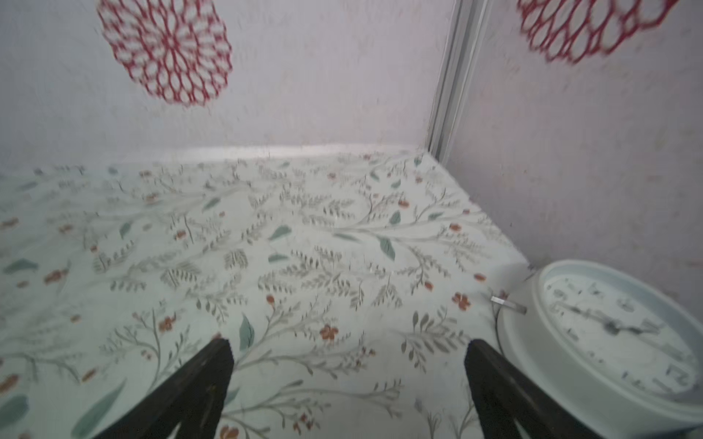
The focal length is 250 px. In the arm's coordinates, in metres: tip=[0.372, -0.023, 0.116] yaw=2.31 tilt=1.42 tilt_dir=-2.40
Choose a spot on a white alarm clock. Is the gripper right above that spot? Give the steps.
White alarm clock: at (604, 342)
Going straight down, the gripper lands: below the picture
Gap right in the picture ≈ 0.170 m
Gap up in the picture ≈ 0.041 m
Picture right, in the arm's axes = (cos(yaw), sin(yaw)) = (cos(2.31), sin(2.31)) = (-0.674, 0.739)
Picture up, in the arm's axes = (-sin(yaw), cos(yaw)) = (-0.739, -0.674)
Move = gap right * picture right + gap up * picture up = 0.170 * (-0.674, 0.739) + 0.041 * (-0.739, -0.674) = (-0.145, 0.098) m
Goal = tip + move = (0.372, -0.023) + (-0.145, 0.098) = (0.227, 0.075) m
Distance to move = sqrt((-0.145)^2 + 0.098^2) = 0.175 m
Lined up (within 0.02 m)? 0.175 >= 0.02, so no
